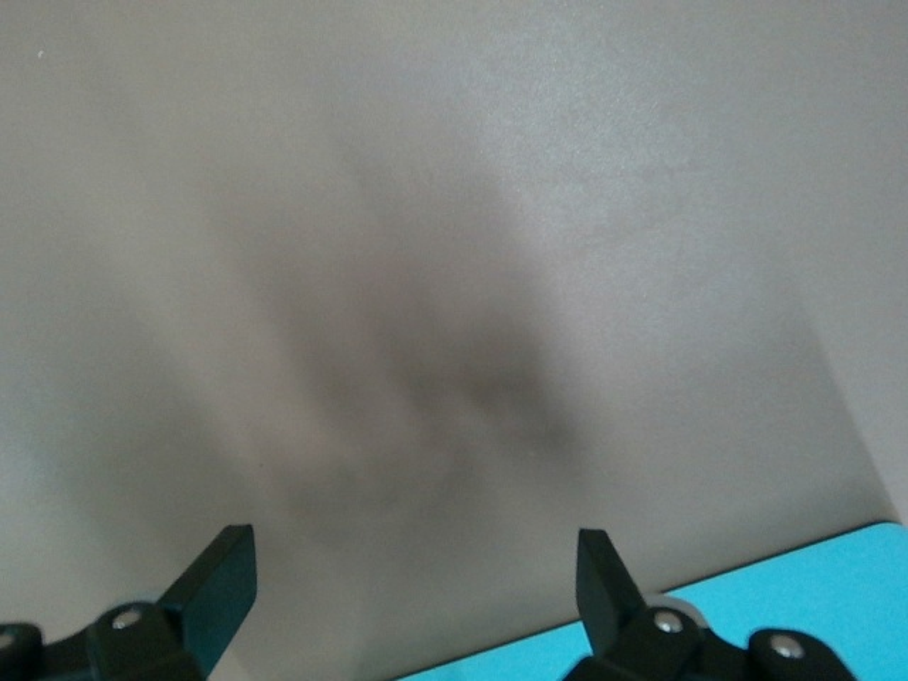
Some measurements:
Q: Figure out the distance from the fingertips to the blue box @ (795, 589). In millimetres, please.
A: About 207 millimetres.
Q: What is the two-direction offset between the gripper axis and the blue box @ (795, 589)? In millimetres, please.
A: 174 millimetres to the right and 70 millimetres down.
